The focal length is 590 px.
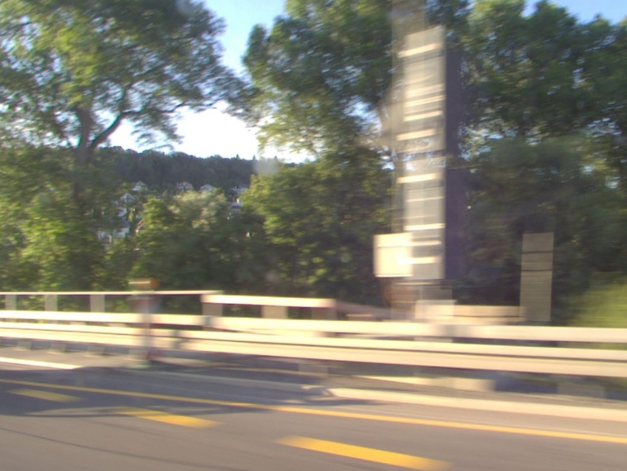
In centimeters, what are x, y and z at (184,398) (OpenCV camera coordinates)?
(-171, 211, 823)

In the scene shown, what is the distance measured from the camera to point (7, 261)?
4028 centimetres

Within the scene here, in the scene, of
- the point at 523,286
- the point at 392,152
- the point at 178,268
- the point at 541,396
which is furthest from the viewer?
the point at 178,268

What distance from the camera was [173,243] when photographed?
3657 centimetres

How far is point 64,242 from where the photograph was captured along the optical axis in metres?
36.2

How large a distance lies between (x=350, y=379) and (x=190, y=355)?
3.81m

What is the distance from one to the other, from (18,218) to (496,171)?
2939 centimetres

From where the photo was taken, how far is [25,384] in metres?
9.83

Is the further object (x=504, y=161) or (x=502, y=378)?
(x=504, y=161)

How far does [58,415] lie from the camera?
24.7 ft

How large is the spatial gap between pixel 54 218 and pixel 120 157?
264 inches

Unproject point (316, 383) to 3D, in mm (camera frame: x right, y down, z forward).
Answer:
(54, 2030, 8474)

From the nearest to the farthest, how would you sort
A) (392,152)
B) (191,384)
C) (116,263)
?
(191,384), (392,152), (116,263)

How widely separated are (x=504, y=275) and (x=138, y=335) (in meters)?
29.4

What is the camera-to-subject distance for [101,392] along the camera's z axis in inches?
347

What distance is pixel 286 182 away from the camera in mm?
44389

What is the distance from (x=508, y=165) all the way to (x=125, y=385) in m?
29.6

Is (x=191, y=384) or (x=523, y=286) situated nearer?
(x=191, y=384)

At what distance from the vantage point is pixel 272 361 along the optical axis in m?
10.7

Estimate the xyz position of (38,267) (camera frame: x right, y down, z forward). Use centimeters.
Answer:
(-1628, 195, 3904)

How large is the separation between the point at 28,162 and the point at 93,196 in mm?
5071

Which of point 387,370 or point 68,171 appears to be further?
point 68,171

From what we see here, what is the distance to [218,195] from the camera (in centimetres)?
7600
